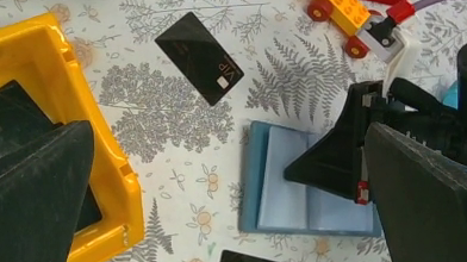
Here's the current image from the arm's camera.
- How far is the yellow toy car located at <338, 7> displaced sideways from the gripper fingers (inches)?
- 4.7 inches right
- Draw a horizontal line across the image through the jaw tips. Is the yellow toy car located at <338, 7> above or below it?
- above
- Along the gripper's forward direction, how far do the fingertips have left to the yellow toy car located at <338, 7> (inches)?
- ~12.6 inches
